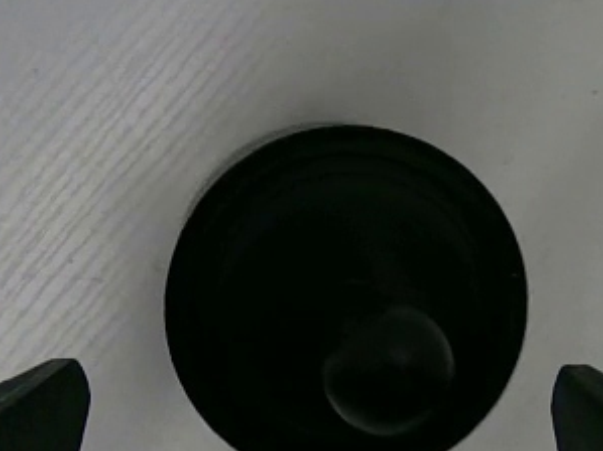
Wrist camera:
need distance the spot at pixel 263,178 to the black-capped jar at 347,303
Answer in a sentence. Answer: A string stretched from the spot at pixel 263,178 to the black-capped jar at 347,303 would measure 25 mm.
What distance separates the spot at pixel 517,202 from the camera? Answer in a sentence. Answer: From the lens, the spot at pixel 517,202 is about 239 mm away.
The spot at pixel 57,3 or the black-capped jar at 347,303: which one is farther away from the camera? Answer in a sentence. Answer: Looking at the spot at pixel 57,3 and the black-capped jar at 347,303, the one further back is the spot at pixel 57,3.
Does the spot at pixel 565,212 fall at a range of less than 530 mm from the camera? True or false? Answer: True.
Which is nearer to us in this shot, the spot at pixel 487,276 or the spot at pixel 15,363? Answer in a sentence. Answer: From the camera's viewpoint, the closer of the spot at pixel 487,276 and the spot at pixel 15,363 is the spot at pixel 487,276.
